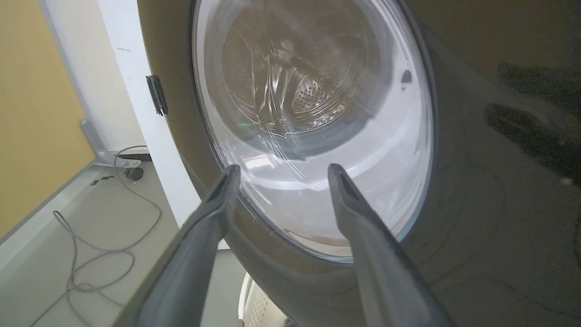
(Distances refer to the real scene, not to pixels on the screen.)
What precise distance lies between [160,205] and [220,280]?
0.404 m

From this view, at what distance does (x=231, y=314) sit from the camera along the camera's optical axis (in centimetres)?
50.4

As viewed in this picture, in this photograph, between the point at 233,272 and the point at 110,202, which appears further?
the point at 110,202

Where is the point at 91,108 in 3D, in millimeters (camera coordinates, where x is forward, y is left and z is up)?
(899, 822, 201)

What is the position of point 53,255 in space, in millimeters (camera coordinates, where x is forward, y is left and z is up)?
(633, 716, -302)

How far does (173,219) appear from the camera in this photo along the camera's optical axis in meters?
0.751

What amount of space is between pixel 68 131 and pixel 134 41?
77.2 cm

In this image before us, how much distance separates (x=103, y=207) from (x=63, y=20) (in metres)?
0.681

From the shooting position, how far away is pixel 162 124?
40.6cm

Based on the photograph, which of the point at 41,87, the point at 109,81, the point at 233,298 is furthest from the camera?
the point at 109,81

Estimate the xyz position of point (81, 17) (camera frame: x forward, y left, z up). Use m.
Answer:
(0.725, 0.721, 0.485)

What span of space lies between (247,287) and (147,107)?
0.368m

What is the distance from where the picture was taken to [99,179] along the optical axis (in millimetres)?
955

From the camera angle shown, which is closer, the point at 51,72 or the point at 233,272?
the point at 233,272

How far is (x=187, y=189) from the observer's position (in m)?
0.495

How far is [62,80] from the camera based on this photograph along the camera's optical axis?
77.8cm

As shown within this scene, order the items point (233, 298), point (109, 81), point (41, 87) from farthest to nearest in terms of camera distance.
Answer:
point (109, 81) → point (41, 87) → point (233, 298)

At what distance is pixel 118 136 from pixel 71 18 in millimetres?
464

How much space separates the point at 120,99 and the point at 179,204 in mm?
668

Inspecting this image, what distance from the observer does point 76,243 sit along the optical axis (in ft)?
2.207

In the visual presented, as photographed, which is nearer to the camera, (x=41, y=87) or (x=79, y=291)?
(x=79, y=291)

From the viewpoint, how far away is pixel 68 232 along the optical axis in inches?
28.07

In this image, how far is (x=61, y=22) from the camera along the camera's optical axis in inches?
28.59
